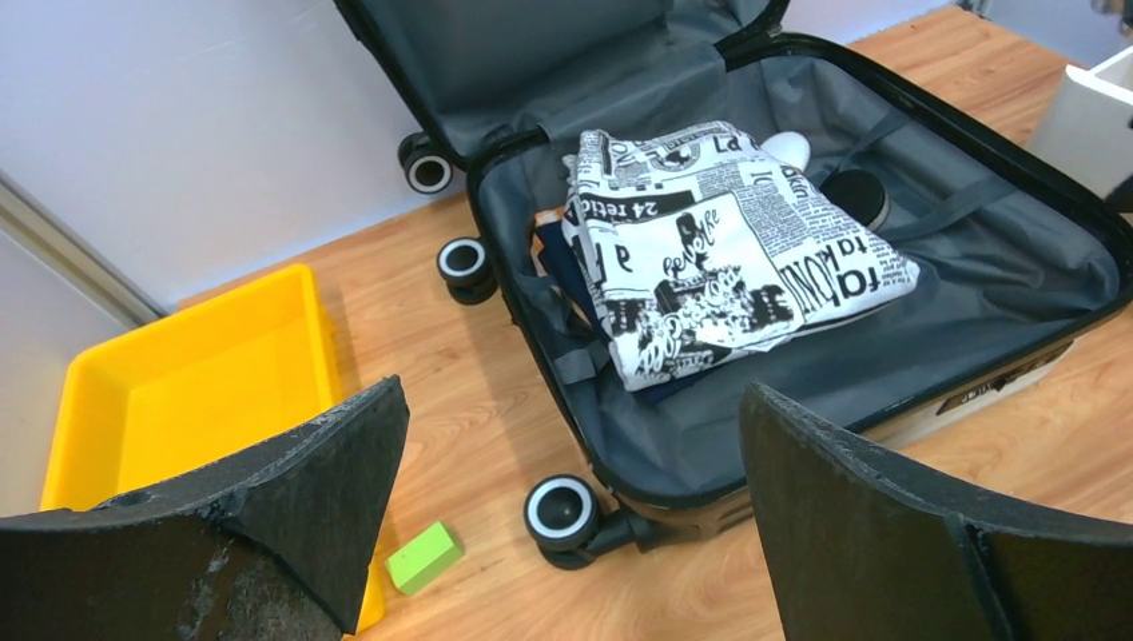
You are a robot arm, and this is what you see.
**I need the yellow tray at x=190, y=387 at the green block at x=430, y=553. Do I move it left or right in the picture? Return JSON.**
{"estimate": "right"}

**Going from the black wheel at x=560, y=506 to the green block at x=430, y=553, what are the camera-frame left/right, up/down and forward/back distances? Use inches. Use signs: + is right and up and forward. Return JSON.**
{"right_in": -3.8, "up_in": -1.6, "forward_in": 0.8}

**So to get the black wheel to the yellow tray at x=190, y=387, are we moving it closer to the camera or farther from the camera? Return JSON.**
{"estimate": "farther"}

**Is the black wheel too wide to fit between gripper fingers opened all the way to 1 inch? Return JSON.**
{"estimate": true}

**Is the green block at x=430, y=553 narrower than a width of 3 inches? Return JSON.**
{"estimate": true}

